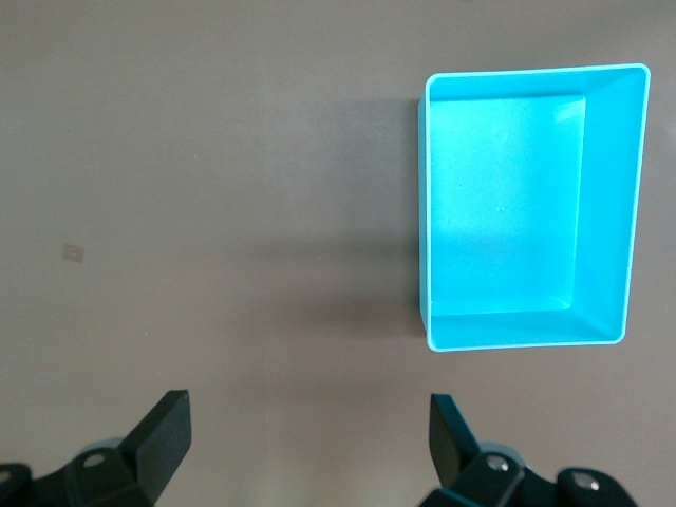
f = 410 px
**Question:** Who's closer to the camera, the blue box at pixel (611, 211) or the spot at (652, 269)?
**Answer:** blue box at pixel (611, 211)

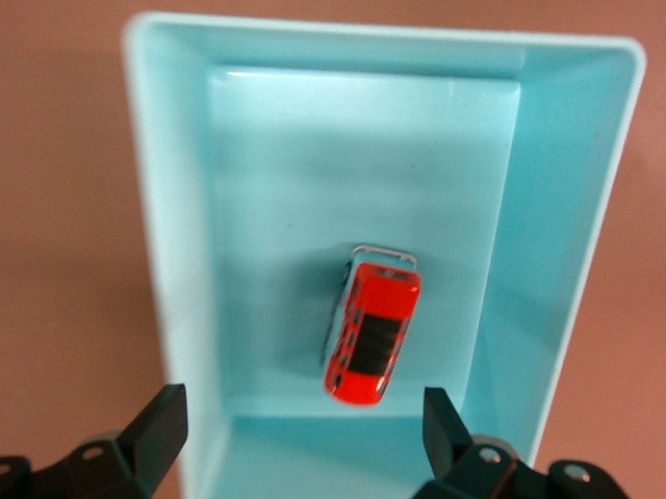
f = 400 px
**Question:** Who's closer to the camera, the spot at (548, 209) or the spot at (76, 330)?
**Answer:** spot at (548, 209)

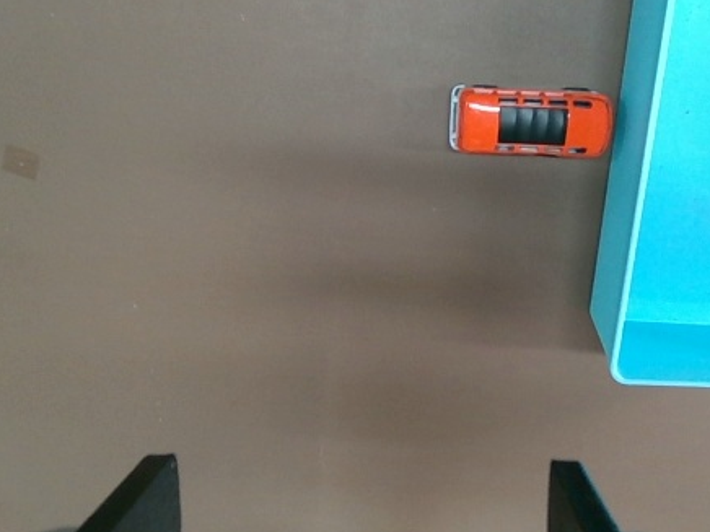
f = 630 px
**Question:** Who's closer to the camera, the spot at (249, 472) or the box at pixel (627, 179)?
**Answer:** box at pixel (627, 179)

